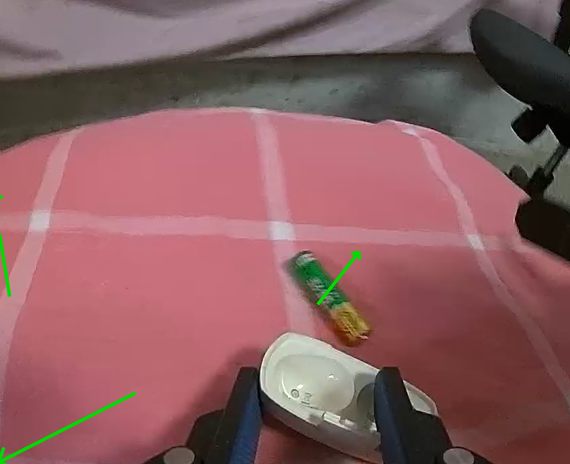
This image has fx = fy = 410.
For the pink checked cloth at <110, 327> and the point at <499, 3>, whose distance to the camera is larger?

The point at <499, 3>

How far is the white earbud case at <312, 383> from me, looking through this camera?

About 4.5 inches

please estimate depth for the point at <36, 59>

About 27.5 inches

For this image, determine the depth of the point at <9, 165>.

About 6.5 inches

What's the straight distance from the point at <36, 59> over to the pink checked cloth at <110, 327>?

About 33.2 inches

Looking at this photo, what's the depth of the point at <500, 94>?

About 43.3 inches

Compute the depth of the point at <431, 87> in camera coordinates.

About 42.2 inches

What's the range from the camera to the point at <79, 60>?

About 29.2 inches

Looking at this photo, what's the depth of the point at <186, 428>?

About 4.0 inches

